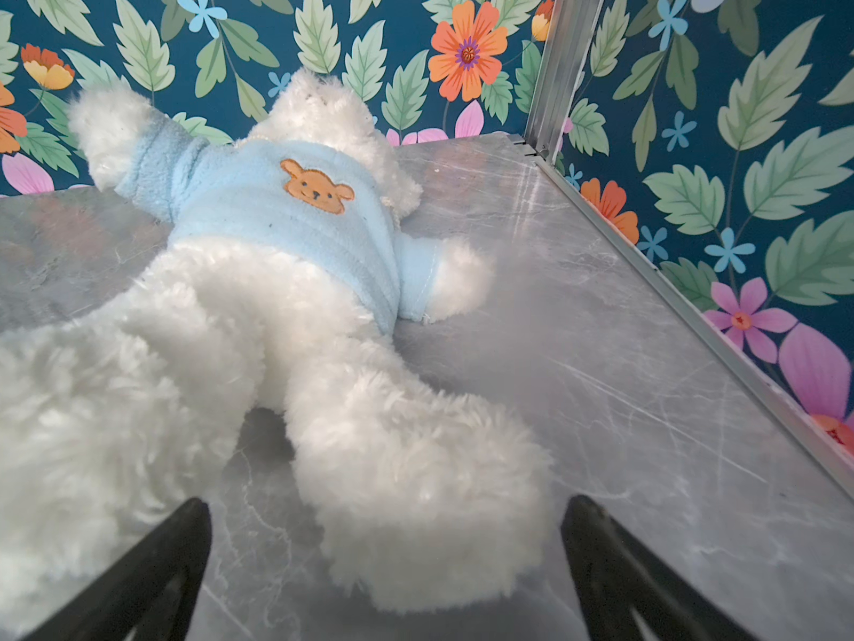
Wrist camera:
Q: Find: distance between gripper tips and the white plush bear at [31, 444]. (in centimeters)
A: 8.1 centimeters
